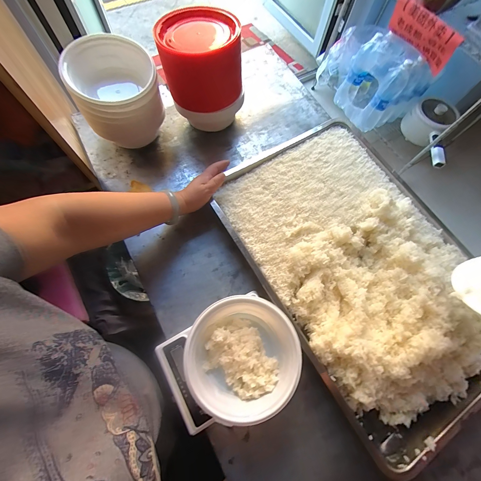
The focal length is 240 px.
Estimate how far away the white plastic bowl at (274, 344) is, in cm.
37.8
